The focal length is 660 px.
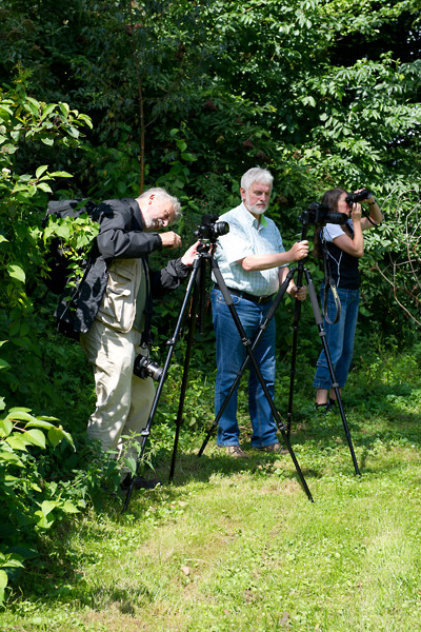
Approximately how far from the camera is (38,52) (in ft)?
21.5

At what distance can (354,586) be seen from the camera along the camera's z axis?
9.64 feet

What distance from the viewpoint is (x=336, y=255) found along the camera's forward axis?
5.60 metres

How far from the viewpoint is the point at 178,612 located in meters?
2.73

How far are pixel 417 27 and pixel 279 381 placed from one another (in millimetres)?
6945

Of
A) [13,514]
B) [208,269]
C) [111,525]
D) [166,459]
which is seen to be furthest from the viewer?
[208,269]

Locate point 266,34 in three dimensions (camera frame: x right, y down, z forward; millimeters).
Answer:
(725, -3627, 8477)

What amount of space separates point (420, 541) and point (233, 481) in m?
1.26

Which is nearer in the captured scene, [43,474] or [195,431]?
[43,474]

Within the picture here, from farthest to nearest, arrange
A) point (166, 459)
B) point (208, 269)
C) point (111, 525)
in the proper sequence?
point (208, 269)
point (166, 459)
point (111, 525)

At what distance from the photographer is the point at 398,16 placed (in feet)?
31.8

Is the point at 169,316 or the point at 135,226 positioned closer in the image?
the point at 135,226

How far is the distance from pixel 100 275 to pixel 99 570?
1.51 m

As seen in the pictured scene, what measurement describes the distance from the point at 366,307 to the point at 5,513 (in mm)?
6010

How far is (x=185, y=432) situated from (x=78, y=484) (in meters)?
1.92

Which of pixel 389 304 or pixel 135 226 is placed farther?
pixel 389 304

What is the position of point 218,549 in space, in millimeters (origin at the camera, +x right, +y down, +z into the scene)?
(39, 1166, 3291)

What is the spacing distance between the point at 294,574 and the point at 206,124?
538 cm

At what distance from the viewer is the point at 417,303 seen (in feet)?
26.9

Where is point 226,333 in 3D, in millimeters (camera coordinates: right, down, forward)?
(115, 122, 4621)

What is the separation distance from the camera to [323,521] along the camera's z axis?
3547mm

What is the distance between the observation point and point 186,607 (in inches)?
109

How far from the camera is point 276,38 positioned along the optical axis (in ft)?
27.9
